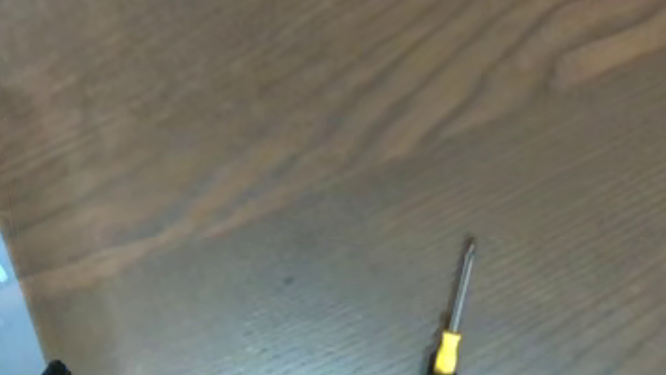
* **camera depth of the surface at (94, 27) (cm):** 36.0
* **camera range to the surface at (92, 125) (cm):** 36.1
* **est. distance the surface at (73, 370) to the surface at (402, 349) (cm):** 19.8
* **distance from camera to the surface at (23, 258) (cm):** 36.8
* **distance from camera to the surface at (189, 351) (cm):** 35.8
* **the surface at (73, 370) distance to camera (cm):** 36.6
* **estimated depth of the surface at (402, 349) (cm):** 34.4
